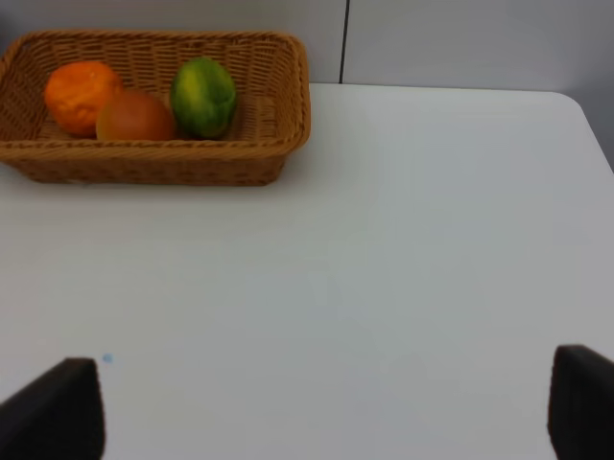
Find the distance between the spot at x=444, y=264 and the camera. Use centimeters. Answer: 48.9 cm.
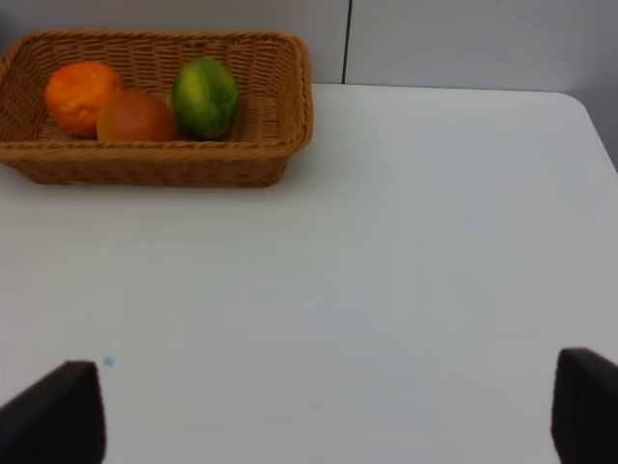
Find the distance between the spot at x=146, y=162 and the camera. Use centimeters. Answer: 49.4 cm.
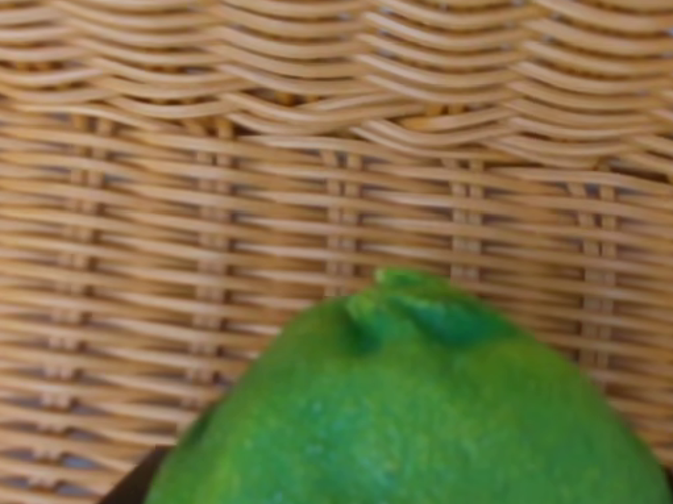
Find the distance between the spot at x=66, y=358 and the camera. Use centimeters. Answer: 14.9 cm.
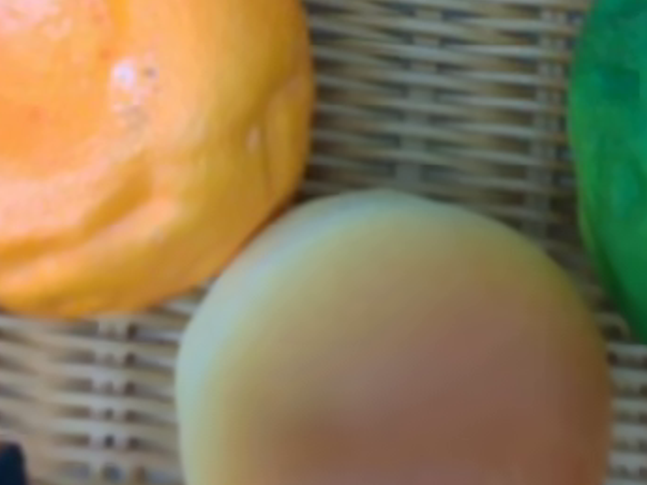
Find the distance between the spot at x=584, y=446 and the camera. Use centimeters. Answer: 17.0 cm.
